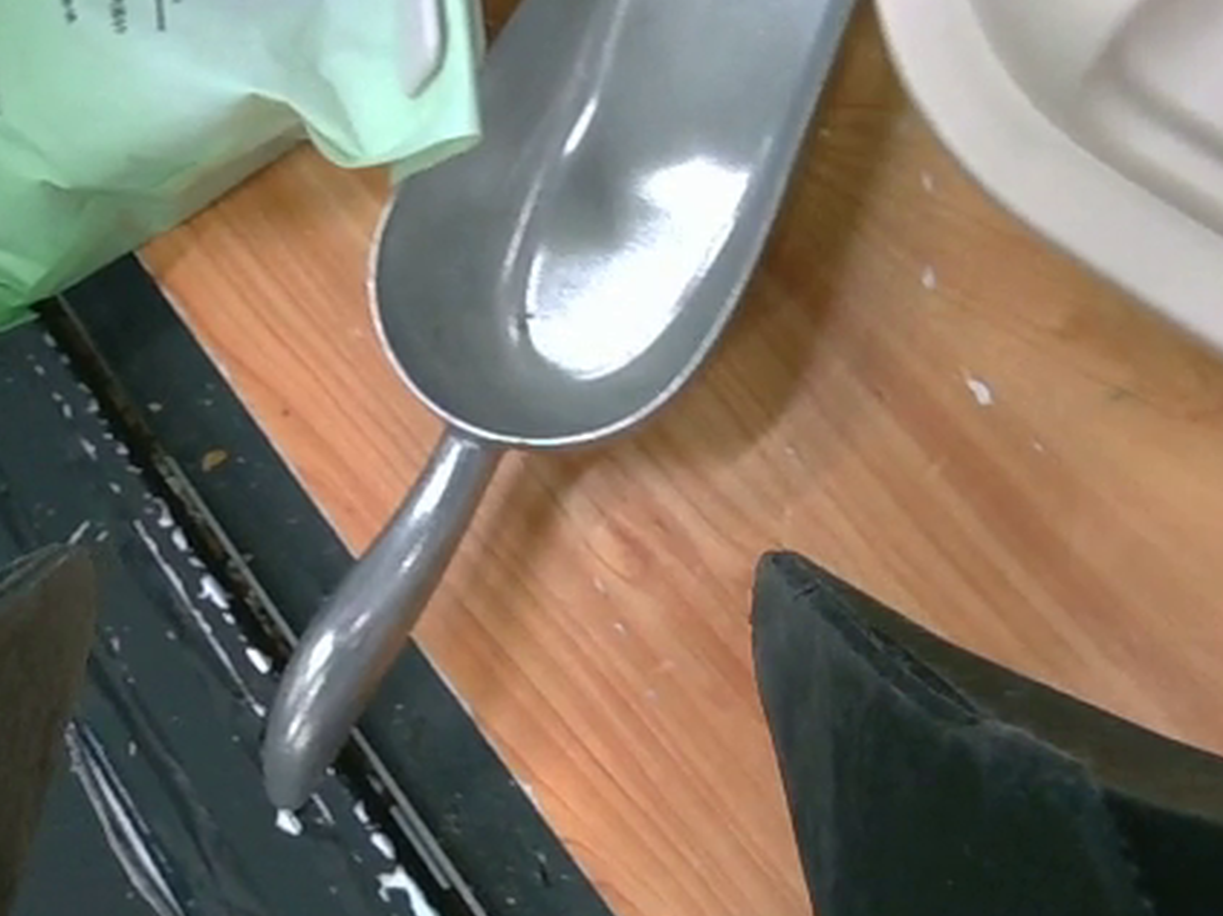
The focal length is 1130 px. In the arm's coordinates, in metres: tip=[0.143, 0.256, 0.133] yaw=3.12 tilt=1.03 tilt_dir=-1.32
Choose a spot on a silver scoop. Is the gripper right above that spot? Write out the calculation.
Silver scoop: at (562, 273)
Where the gripper would land: (649, 571)
Error right in the picture ≈ -0.019 m
Error up in the picture ≈ 0.071 m
Picture right, in the arm's axes = (cos(yaw), sin(yaw)) = (cos(3.12), sin(3.12)) = (-1.000, 0.022)
Picture up, in the arm's axes = (-sin(yaw), cos(yaw)) = (-0.022, -1.000)
Move = error right · picture right + error up · picture up = -0.019 · (-1.000, 0.022) + 0.071 · (-0.022, -1.000) = (0.017, -0.071) m
New position = tip + move = (0.143, 0.256) + (0.017, -0.071) = (0.160, 0.185) m
Distance to move = √(0.017² + (-0.071)²) = 0.073 m
Lined up (within 0.02 m)? 0.073 ≥ 0.02, so no
